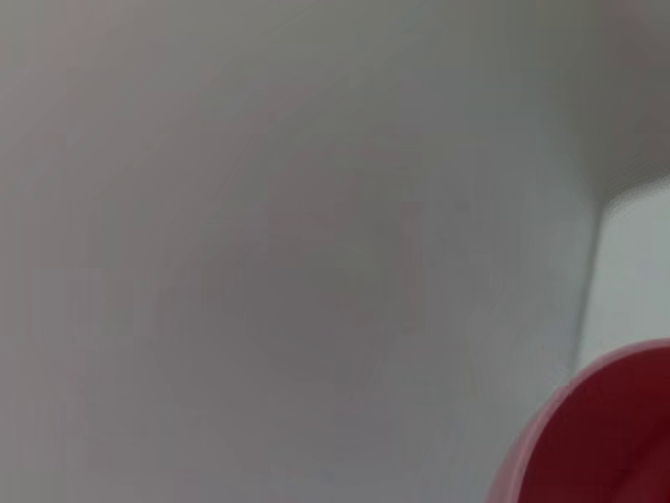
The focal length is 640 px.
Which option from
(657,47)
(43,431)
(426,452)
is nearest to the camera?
(43,431)

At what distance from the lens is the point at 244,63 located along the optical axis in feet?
1.344

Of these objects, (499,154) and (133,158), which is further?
(499,154)

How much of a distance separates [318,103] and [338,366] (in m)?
0.178

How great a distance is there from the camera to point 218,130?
1.295 ft

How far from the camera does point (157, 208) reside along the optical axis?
1.201 feet

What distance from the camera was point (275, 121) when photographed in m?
0.413

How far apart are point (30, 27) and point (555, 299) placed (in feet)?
1.495

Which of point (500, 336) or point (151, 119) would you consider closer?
point (151, 119)

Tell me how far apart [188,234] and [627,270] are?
1.280ft

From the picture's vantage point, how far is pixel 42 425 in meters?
0.307

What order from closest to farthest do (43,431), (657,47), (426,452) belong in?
(43,431)
(426,452)
(657,47)

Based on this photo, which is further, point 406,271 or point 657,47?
point 657,47

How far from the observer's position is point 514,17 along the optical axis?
1.918 ft

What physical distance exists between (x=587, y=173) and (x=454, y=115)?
0.217 meters

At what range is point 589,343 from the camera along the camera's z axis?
0.536 m

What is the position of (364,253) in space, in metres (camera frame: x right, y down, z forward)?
(0.026, -0.001, 0.441)

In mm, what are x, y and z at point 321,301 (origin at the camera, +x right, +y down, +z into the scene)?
(-4, 30, 407)

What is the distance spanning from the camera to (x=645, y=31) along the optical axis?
69.6cm

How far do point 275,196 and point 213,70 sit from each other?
0.282 feet

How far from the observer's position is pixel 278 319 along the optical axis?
39.1 centimetres

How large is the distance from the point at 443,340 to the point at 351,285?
91 mm

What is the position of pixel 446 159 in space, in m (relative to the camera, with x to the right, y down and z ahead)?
(0.094, -0.075, 0.509)
